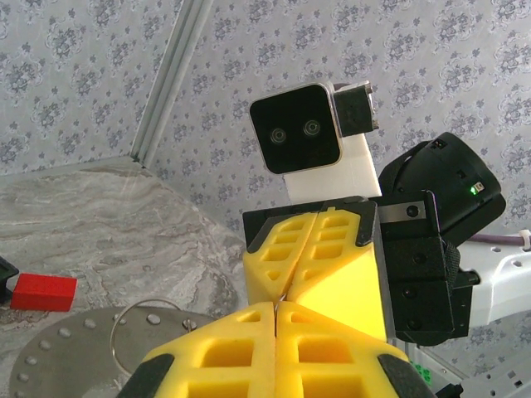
Estimate depth: the red block.
approximately 37.1cm
I'm wondering whether the red block is less wide than 6cm.
yes
